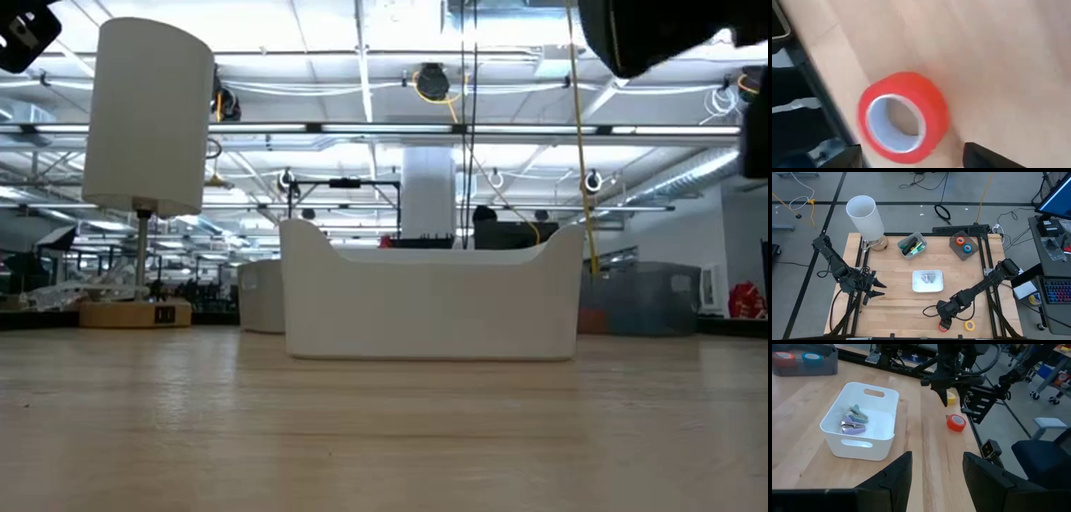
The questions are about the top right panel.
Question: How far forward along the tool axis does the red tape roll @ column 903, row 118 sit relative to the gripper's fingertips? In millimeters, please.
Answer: around 77 millimeters

